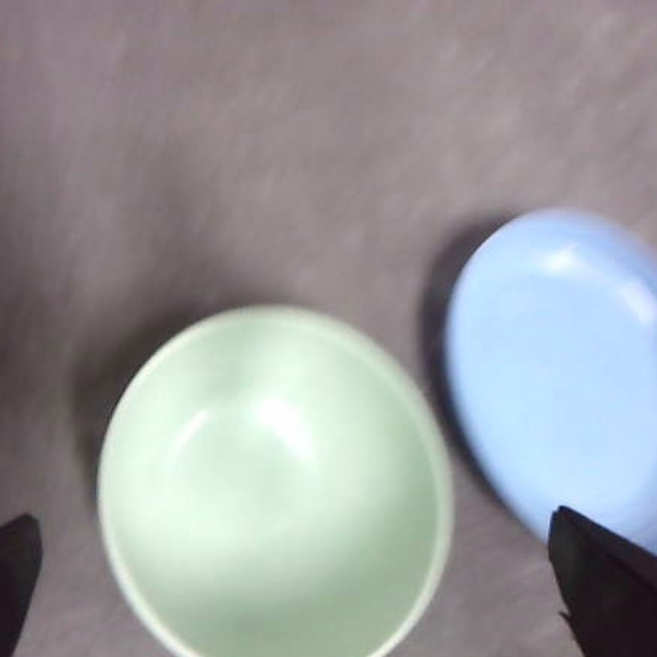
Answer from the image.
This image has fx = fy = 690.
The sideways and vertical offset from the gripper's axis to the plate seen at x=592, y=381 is 169 mm right and 78 mm down.
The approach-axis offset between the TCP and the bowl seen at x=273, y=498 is 159 mm.
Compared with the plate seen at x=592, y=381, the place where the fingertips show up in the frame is lower.
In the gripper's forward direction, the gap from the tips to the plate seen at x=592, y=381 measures 266 mm.
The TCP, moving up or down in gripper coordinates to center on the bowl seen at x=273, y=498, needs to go 91 mm down.
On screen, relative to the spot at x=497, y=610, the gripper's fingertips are higher.
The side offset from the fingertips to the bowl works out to 12 mm left.
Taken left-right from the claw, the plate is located 169 mm right.
